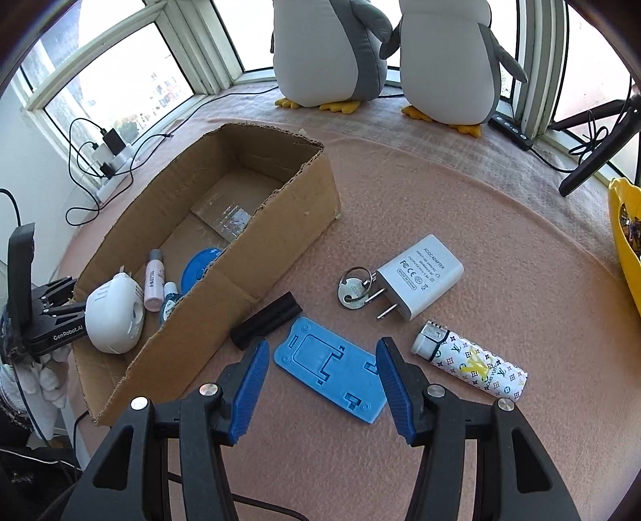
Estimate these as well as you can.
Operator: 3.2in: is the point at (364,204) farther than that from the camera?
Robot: yes
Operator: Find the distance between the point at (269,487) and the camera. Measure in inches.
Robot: approximately 4.7in
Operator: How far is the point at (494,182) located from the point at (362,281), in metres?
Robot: approximately 0.171m
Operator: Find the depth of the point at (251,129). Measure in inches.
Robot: approximately 7.6in
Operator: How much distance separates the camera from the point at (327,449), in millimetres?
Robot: approximately 126mm
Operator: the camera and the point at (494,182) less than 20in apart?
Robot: yes
